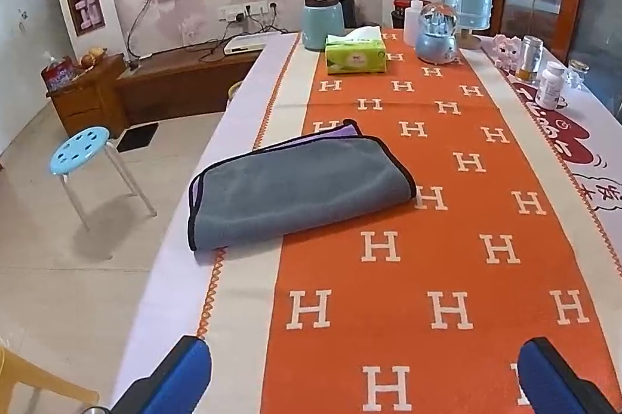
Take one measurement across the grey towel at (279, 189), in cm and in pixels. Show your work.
Actual span ≈ 30.0 cm
Opposite edges: (189, 215), (395, 156)
Span in pixels = √((395 - 189)² + (215 - 156)²) = 214 px
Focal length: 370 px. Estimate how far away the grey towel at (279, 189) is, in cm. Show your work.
Distance = focal length × actual span / span in pixels = 370 × 30.0 / 214 = 51.9 cm
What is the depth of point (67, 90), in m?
1.694
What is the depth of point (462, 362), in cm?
33.9
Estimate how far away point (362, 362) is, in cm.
34.2
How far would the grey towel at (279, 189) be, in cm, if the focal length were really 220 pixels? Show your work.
Distance = focal length × actual span / span in pixels = 220 × 30.0 / 214 = 30.8 cm
